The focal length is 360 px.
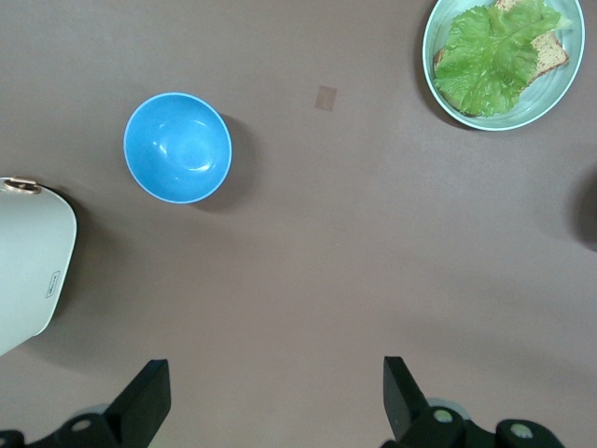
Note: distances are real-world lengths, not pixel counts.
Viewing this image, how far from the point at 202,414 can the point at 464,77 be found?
62.2 cm

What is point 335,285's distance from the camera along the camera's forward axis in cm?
53.2

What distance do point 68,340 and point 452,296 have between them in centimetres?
59.4

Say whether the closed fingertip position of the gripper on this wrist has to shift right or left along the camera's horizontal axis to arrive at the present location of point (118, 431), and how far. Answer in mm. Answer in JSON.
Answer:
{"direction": "left", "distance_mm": 46}

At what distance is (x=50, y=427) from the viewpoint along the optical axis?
1.955 feet

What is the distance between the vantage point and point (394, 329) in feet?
1.788

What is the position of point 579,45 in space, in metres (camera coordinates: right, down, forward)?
(0.344, -0.226, 0.444)

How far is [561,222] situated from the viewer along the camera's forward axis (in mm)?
507

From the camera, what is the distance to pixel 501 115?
0.471m

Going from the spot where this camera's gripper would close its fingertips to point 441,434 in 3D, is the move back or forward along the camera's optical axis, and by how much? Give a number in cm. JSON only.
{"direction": "back", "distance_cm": 6.9}

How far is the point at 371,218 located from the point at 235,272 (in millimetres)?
212

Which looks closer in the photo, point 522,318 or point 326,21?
point 326,21

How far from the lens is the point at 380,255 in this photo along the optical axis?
522 millimetres

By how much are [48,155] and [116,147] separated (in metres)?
0.099

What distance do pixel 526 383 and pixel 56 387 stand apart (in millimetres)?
747

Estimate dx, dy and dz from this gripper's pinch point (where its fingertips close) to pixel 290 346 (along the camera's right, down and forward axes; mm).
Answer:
(-6, 120, 390)

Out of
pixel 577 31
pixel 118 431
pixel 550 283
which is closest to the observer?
pixel 118 431

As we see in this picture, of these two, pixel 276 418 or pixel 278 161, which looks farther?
pixel 276 418

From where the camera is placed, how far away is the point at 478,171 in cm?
49.5

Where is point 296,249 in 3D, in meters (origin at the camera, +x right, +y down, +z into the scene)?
(-0.008, 0.031, 0.523)

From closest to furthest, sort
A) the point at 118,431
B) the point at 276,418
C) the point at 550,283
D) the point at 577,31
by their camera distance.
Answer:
1. the point at 118,431
2. the point at 577,31
3. the point at 550,283
4. the point at 276,418

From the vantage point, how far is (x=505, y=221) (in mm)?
508

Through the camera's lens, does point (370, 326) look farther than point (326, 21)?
Yes

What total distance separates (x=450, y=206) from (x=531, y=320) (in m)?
0.219

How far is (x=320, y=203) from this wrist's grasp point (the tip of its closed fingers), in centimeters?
35.9

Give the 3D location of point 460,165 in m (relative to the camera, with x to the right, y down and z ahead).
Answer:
(0.218, -0.086, 0.494)

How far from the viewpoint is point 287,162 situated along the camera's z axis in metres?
0.498
